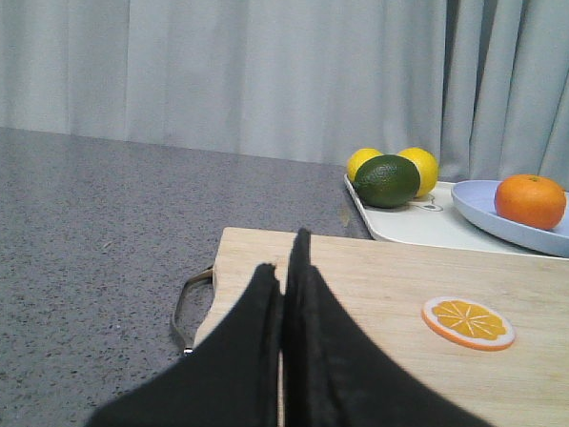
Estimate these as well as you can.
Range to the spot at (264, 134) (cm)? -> 76.7
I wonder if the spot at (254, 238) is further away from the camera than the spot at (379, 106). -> nope
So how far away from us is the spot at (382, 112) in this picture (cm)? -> 76.4
